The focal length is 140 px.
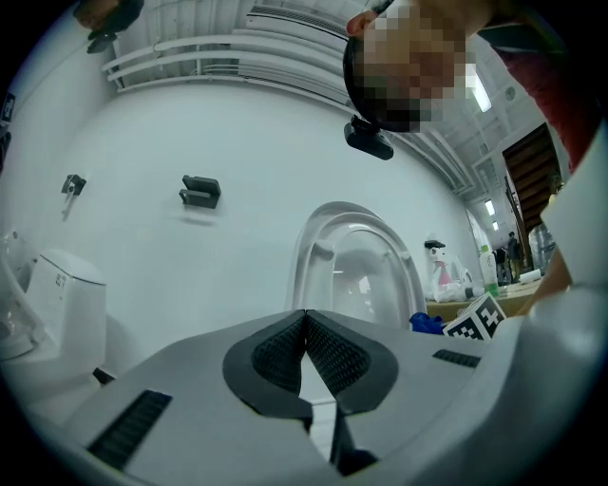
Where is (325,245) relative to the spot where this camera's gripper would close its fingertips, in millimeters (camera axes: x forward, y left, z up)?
(205, -40, 44)

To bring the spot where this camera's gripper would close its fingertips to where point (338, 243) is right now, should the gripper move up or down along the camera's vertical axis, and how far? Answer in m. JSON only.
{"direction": "up", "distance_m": 0.048}

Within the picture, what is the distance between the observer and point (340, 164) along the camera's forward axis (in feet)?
3.33

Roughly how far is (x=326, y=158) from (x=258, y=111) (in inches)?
29.92

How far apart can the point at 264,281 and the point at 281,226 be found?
276 mm

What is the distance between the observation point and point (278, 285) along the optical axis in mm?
609

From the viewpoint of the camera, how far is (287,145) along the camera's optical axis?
2.977 ft

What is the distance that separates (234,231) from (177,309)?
0.43m

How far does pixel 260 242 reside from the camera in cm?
64.4

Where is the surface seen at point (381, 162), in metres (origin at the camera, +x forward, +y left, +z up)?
(1.266, -0.799, 0.812)

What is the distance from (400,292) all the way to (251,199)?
2.459 ft

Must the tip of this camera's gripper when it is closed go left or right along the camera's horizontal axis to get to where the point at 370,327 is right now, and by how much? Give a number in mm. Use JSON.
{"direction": "right", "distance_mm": 33}

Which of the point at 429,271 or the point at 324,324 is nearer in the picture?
the point at 324,324

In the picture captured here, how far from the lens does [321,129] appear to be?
44.29 inches

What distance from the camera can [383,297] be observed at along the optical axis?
1.227 feet

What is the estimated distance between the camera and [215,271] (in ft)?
1.78

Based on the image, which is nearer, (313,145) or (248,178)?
(248,178)

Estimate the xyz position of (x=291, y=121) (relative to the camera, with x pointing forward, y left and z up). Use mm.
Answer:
(1031, 111, 1039)

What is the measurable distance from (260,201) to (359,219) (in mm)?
515

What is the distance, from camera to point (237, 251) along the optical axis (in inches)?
23.58

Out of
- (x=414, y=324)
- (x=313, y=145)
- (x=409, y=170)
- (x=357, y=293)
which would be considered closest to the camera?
(x=414, y=324)

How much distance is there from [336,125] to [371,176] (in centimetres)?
71.0

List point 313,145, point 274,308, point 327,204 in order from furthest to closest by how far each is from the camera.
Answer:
point 313,145 > point 274,308 > point 327,204

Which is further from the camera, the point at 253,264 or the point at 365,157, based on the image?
the point at 365,157

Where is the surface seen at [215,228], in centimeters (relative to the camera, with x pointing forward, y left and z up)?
(59.9, 41.0, 6.0)

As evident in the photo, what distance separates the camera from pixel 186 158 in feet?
2.13

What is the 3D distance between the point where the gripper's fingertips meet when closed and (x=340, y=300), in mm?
273
